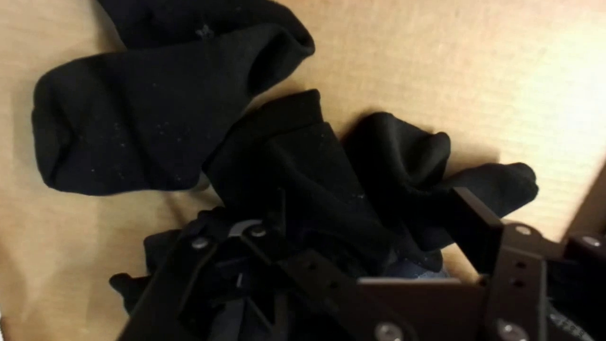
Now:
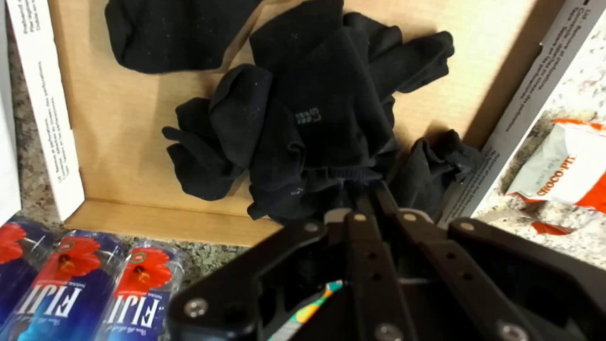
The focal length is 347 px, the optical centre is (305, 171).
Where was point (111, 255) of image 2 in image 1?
out of view
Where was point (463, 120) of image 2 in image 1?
hidden
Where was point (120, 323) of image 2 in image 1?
out of view
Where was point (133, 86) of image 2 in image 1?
[75, 211]
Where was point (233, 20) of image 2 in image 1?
[212, 124]
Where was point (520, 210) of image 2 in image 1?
out of view
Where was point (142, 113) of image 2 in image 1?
[88, 246]
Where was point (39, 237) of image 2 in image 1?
out of view
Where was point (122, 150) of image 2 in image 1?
[61, 294]
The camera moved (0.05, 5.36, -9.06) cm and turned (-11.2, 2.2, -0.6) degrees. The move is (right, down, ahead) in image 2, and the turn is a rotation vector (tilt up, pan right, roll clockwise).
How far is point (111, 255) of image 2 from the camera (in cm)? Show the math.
Match in image 1: out of view, so can't triangulate
Estimated depth ≈ 36.5 cm
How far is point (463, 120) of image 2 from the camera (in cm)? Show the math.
Match in image 1: hidden, so can't triangulate
Estimated depth ≈ 33.0 cm
